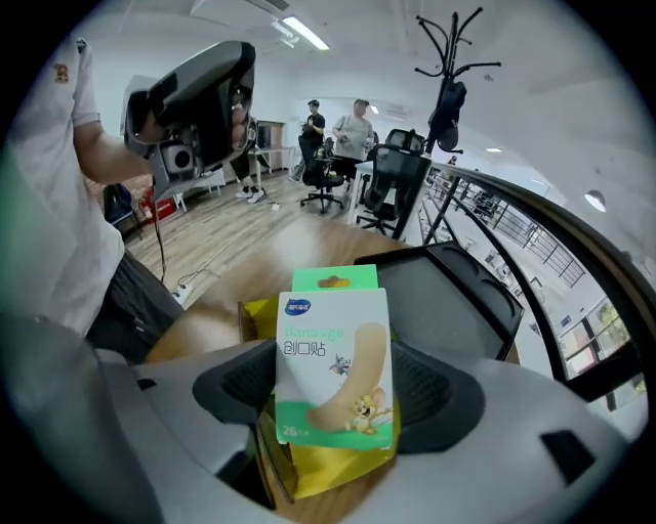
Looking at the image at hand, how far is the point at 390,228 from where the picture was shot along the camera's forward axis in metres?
1.915

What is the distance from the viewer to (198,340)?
0.495ft

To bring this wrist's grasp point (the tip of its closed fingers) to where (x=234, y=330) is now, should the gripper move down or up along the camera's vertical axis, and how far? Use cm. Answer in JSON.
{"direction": "down", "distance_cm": 3.1}

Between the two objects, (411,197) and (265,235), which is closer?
(411,197)

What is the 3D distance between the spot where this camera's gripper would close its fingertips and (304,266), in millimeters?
174

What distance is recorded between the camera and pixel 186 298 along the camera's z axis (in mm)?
820

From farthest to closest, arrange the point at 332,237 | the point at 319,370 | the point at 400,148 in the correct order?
the point at 400,148, the point at 332,237, the point at 319,370

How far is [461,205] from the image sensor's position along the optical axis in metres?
0.850

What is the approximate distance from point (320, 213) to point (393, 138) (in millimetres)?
1342

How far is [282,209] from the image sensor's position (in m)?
2.068

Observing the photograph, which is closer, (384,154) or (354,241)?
(354,241)

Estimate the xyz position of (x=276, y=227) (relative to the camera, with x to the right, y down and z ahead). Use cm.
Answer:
(-60.6, -41.9, 170.0)

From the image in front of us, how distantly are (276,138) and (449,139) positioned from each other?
179.46 inches

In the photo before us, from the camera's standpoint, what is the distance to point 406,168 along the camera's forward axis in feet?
3.856

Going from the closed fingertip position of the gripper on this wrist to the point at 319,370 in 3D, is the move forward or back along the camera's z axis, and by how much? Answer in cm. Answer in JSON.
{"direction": "back", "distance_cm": 3.0}

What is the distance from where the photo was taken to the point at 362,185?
5.246 feet

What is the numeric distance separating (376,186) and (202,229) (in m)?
1.875

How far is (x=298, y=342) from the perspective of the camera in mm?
84

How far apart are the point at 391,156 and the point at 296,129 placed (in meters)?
4.139

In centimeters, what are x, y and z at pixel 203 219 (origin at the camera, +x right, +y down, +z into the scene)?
(-151.8, -54.1, 153.7)

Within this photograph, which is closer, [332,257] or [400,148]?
[332,257]

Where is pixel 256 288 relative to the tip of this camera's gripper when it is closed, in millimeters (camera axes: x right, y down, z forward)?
(-103, -16, 116)

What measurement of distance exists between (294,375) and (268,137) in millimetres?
4309

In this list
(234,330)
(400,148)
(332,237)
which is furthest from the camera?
(400,148)

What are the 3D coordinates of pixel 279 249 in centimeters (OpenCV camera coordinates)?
(-9.7, -2.9, 29.4)

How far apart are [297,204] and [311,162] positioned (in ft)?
2.300

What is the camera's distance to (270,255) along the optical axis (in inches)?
10.93
